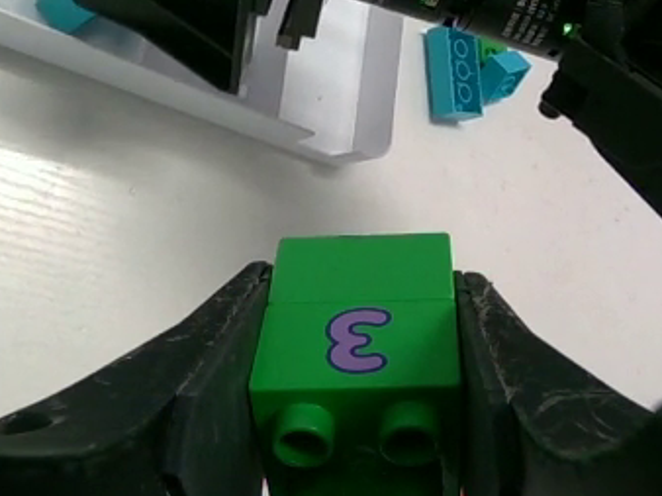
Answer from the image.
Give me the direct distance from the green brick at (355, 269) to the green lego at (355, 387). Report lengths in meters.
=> 0.027 meters.
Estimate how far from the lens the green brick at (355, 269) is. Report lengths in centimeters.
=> 13.5 centimeters.
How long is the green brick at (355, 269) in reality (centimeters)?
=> 3.1 centimeters.
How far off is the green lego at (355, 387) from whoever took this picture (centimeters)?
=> 11.2 centimeters.
